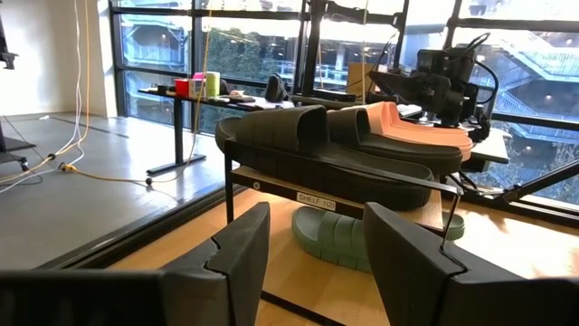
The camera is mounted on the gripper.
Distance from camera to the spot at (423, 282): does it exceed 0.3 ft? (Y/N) N
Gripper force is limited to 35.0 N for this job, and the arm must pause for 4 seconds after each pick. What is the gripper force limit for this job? The gripper force limit is 35.0 N.
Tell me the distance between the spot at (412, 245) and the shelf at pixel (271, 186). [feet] about 0.7 ft
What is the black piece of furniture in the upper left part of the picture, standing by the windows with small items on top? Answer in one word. Table
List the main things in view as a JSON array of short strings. ["shelf rack", "black footwear", "peach-orange footwear", "green footwear", "gripper fingers", "tables", "cables", "black machine", "windows"]
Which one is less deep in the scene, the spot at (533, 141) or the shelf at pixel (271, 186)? the shelf at pixel (271, 186)
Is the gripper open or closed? The gripper is open, with a gap between its two fingers.
